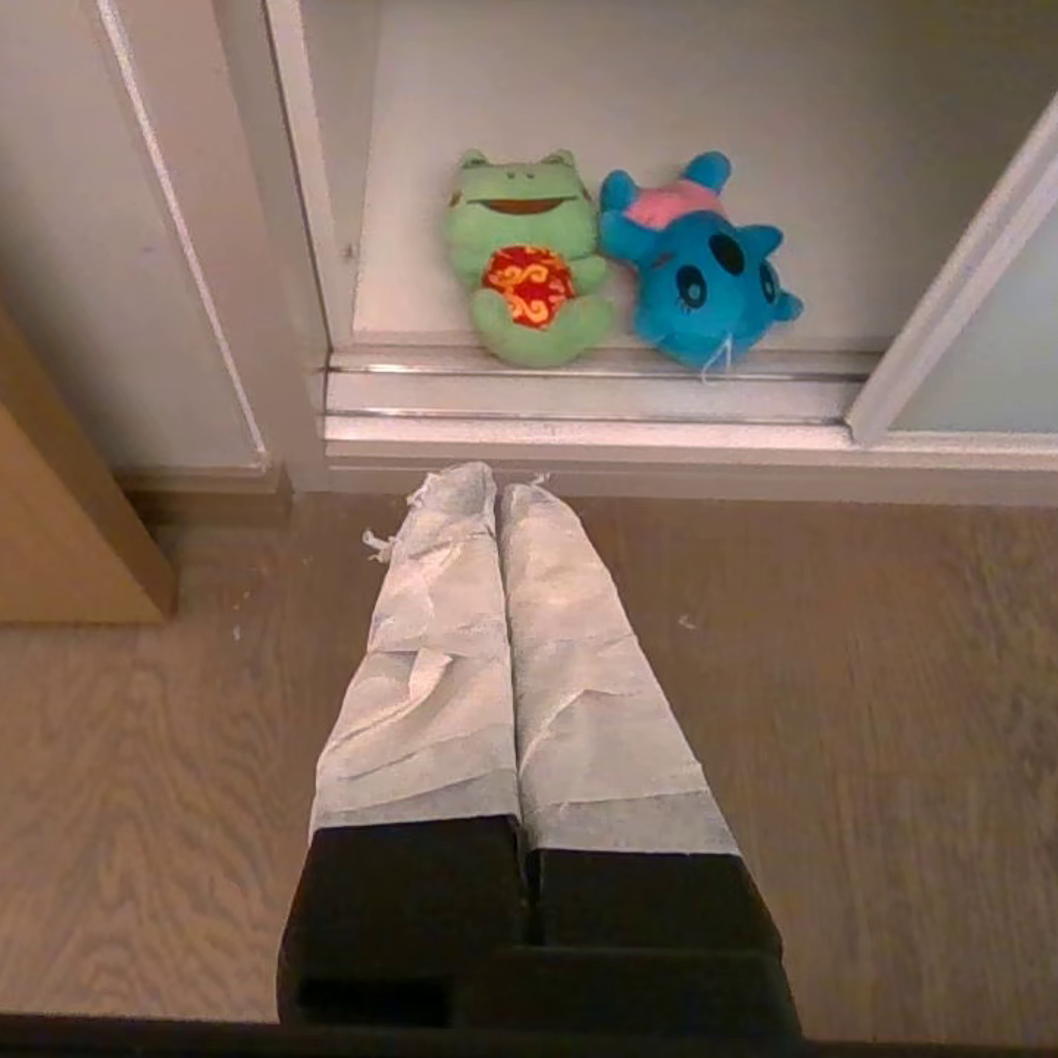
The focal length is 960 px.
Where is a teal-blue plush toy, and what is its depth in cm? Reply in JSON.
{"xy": [711, 296], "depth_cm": 69.0}
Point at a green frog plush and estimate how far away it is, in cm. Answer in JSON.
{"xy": [522, 215], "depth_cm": 73.6}
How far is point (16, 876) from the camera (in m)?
0.71
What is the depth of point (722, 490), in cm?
79.3
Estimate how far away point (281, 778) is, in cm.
72.3
